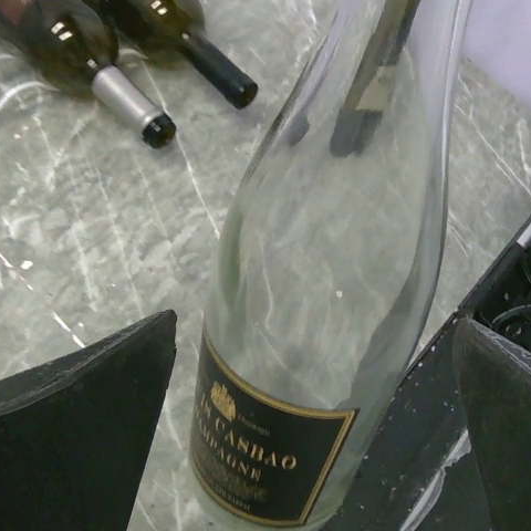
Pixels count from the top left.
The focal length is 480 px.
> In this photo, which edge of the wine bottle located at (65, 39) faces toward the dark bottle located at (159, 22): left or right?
right
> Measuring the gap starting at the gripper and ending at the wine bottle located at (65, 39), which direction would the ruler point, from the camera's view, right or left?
left
